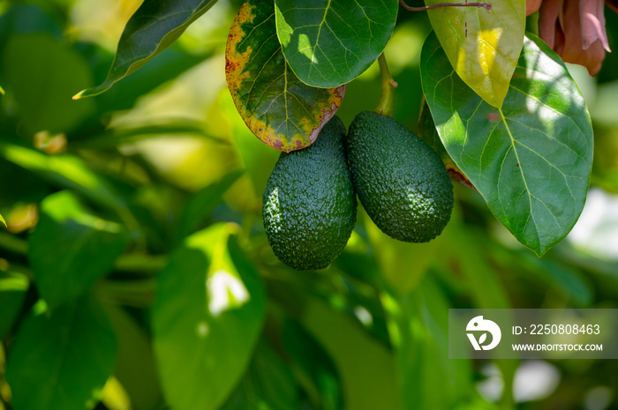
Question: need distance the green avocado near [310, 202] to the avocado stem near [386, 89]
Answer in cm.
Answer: Close to 10.5 cm.

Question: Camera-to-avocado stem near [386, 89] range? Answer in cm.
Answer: Estimated at 57.4 cm.

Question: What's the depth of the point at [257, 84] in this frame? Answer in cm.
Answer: I'd estimate 53.9 cm.

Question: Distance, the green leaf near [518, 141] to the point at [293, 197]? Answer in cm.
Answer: 15.0 cm or so.

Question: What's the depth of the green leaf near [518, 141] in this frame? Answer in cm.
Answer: It's roughly 54.1 cm from the lens.

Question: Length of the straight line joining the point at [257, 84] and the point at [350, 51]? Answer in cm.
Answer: Around 6.7 cm.

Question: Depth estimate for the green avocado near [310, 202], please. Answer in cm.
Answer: It's about 52.6 cm away.

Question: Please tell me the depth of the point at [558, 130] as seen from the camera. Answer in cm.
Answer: It's roughly 54.0 cm from the lens.

